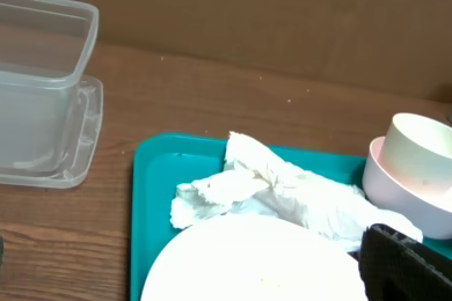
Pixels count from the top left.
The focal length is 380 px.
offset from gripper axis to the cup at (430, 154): right: 0.218 meters, down: 0.112 meters
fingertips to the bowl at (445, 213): 0.332 meters
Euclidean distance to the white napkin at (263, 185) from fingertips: 0.257 meters
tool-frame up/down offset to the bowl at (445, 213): down: 0.157 meters
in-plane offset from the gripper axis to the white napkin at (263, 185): right: 0.072 meters, down: 0.141 meters
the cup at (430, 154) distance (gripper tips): 0.321 meters
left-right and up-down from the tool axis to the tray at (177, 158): left: 0.006 meters, down: 0.147 meters
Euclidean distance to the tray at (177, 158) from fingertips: 0.294 meters
